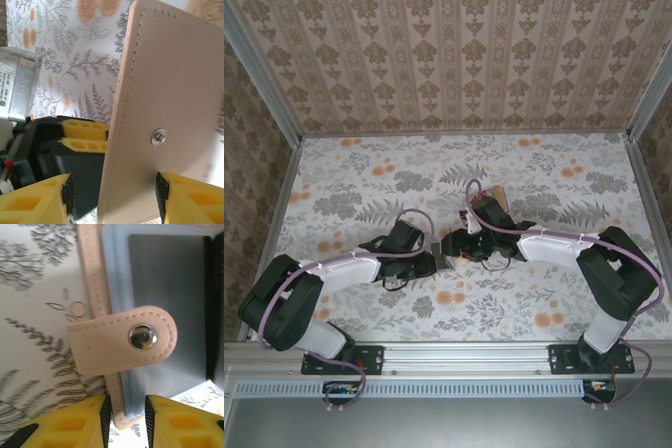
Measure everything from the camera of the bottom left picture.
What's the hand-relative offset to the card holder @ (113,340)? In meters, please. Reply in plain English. Along the gripper's own axes, the card holder @ (113,340) is offset from the fingertips by 0.006 m to the left, 0.040 m up and 0.008 m back.
